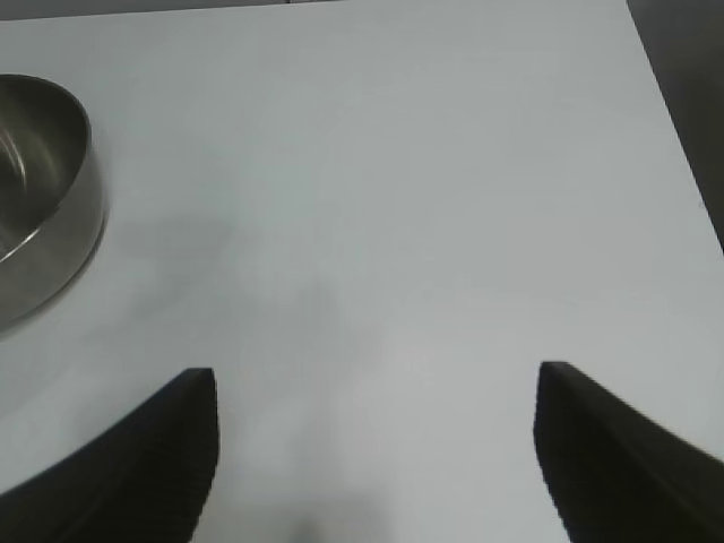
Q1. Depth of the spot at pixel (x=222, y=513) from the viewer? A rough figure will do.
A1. 31 cm

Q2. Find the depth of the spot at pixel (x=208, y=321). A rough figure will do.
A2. 39 cm

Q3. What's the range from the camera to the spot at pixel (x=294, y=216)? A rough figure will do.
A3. 44 cm

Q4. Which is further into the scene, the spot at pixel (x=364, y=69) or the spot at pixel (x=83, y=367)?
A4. The spot at pixel (x=364, y=69)

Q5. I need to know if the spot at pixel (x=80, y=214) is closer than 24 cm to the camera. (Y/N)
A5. N

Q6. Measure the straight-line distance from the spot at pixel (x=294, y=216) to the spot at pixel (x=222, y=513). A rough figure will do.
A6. 21 cm

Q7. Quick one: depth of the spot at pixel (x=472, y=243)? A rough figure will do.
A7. 42 cm

